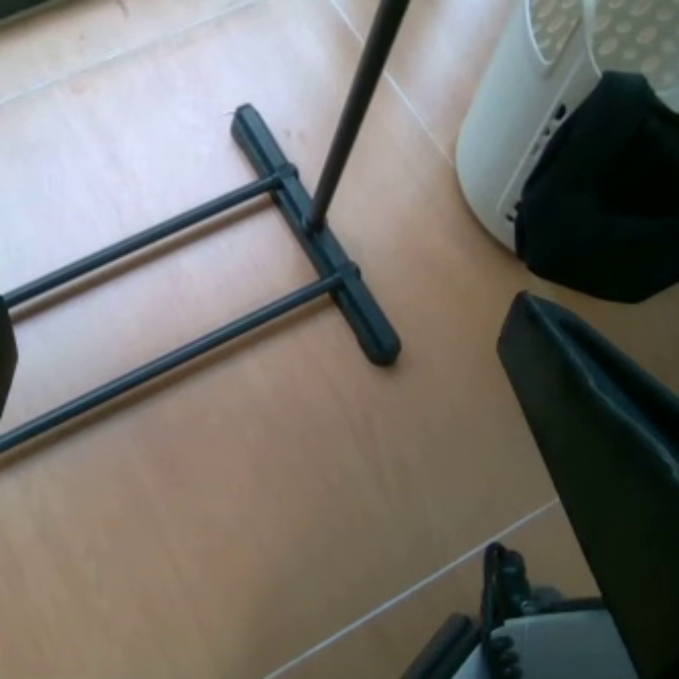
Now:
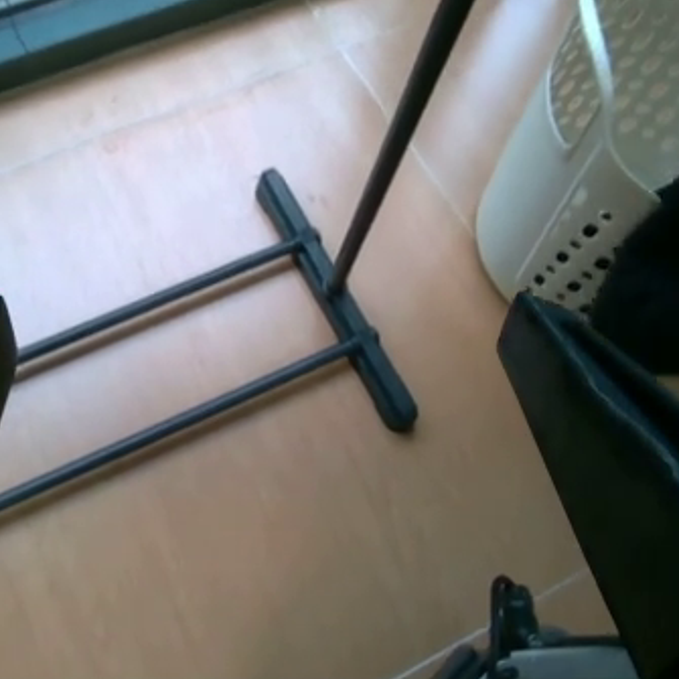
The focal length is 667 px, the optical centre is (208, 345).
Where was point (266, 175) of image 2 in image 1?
[241, 111]
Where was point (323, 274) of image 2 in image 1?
[302, 210]
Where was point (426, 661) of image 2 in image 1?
[416, 587]
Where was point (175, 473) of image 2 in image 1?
[160, 416]
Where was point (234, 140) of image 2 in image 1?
[206, 76]
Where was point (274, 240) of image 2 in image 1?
[252, 177]
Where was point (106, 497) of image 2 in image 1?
[91, 443]
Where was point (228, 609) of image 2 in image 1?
[218, 546]
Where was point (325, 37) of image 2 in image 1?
out of view
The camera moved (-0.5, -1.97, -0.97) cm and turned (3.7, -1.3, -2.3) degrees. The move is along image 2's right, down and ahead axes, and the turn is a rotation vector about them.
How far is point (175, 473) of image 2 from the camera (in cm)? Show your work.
In image 1: (160, 416)
Lens distortion: small
Corrected for the turn = (160, 416) rotated by (-3.7, 1.3, 2.3) degrees = (171, 458)
Disparity in y = 458 - 473 = -15 px
Pixels from centre = 458 - 345 = 113 px
Depth = (focal length × move down - pixels from centre × move ahead) / disparity = (667 × (-1.97) - 113 × (-0.97)) / (-15) = (-1313.99 - (-109.61)) / (-15) = -1204.38 / (-15) = 80.3 cm
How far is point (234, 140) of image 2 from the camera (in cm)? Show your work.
In image 1: (206, 76)
Lens distortion: small
Corrected for the turn = (206, 76) rotated by (-3.7, 1.3, 2.3) degrees = (231, 125)
Disparity in y = 125 - 140 = -15 px
Pixels from centre = 125 - 345 = -220 px
Depth = (focal length × move down - pixels from centre × move ahead) / disparity = (667 × (-1.97) - (-220) × (-0.97)) / (-15) = (-1313.99 - 213.4) / (-15) = -1527.39 / (-15) = 101.8 cm
